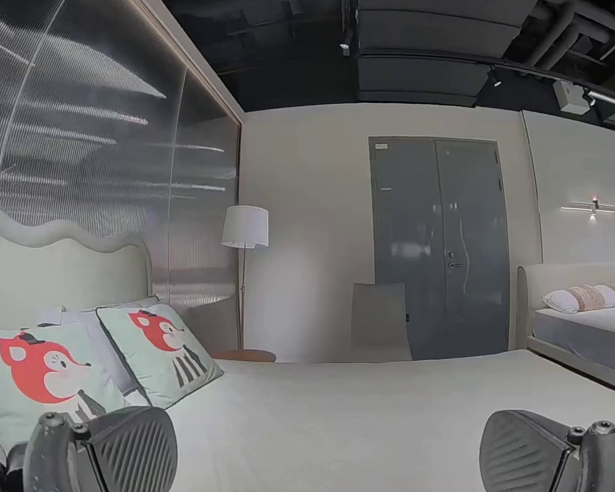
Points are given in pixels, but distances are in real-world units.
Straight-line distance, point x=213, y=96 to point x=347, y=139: 1.43 m.
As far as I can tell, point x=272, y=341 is 2.88 m from the camera.
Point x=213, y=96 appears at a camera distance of 2.56 m.
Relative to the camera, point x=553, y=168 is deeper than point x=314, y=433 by 1.95 m.
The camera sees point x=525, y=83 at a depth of 2.80 m.
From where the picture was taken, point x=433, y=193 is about 2.87 m away.
